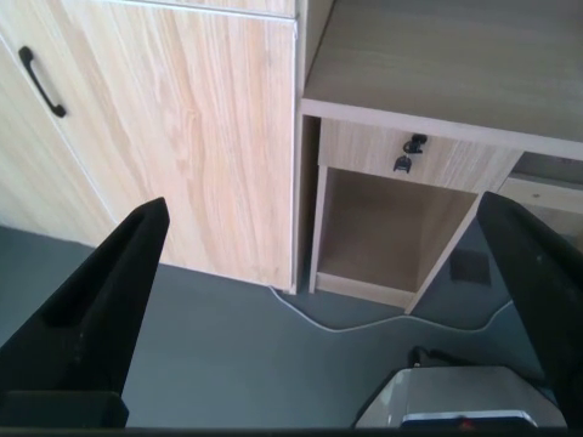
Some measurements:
What's nearer the camera in this picture, the spot at pixel (x=12, y=92) or the spot at pixel (x=371, y=203)?
A: the spot at pixel (x=12, y=92)
B: the spot at pixel (x=371, y=203)
Answer: A
Check which of the spot at pixel (x=351, y=333) and the spot at pixel (x=261, y=101) is farther from the camera.
A: the spot at pixel (x=351, y=333)
B: the spot at pixel (x=261, y=101)
Answer: A
Give me the depth of the spot at pixel (x=405, y=251).
A: 1.850 m
B: 0.986 m
Answer: B
